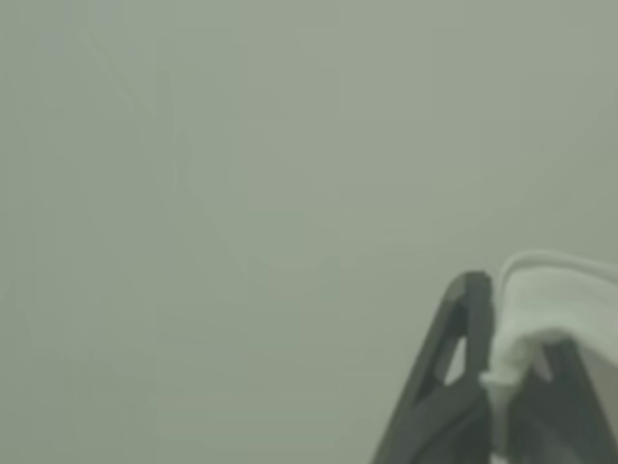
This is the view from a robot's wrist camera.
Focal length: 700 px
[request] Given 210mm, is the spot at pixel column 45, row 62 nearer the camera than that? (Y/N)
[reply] N
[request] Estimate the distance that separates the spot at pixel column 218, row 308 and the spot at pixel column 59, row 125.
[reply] about 161mm
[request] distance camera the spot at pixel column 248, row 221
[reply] about 501mm
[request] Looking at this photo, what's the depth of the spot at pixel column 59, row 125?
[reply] about 530mm
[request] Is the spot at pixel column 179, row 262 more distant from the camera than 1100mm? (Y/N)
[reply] N
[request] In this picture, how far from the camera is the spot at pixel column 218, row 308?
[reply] about 501mm
